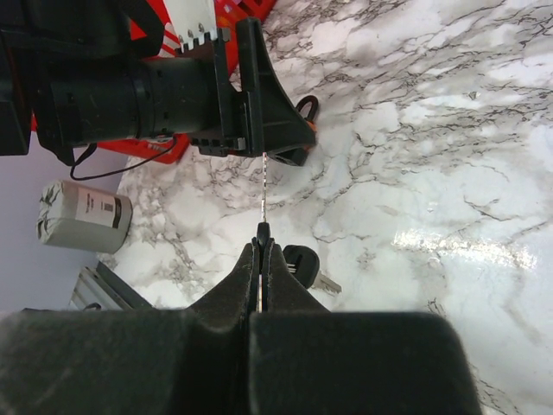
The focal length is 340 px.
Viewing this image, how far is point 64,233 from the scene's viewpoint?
1.677 feet

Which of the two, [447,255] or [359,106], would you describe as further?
[359,106]

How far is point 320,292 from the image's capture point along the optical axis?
283 millimetres

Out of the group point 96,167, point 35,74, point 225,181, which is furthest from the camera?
point 96,167

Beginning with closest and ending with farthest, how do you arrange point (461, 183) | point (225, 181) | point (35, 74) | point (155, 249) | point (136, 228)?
1. point (35, 74)
2. point (461, 183)
3. point (225, 181)
4. point (155, 249)
5. point (136, 228)

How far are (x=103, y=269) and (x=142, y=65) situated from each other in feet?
1.624

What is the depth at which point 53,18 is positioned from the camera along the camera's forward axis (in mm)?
173

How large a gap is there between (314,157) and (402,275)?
142 millimetres

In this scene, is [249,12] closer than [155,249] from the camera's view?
Yes

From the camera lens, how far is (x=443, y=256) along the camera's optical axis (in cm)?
22.5

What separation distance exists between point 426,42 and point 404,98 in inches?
1.93

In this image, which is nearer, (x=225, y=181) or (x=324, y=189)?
(x=324, y=189)

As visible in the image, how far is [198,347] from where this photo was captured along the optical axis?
1.73 inches

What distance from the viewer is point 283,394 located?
0.029 metres

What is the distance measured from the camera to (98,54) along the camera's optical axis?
189mm

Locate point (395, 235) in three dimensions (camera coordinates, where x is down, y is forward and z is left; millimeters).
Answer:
(19, 252, -87)

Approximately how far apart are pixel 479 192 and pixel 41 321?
0.243 meters

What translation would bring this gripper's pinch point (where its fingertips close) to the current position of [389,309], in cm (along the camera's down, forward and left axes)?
(5.1, 9.1, -8.4)

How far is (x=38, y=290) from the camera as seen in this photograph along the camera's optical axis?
25.17 inches

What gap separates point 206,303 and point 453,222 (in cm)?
19.5

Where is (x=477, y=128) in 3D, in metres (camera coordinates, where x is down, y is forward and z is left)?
(-0.056, 0.231, -0.137)

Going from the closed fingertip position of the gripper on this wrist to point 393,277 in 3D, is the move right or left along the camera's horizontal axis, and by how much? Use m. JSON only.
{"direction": "right", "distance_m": 0.089}

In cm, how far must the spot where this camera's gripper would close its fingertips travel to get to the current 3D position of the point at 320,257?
15.1

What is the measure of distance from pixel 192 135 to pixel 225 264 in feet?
0.491

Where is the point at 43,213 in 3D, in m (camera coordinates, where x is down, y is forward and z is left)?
(0.006, 0.532, 0.372)

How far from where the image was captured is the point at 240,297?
0.089m

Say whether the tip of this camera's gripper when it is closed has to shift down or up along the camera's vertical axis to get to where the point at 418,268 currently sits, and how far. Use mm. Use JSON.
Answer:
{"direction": "down", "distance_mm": 21}
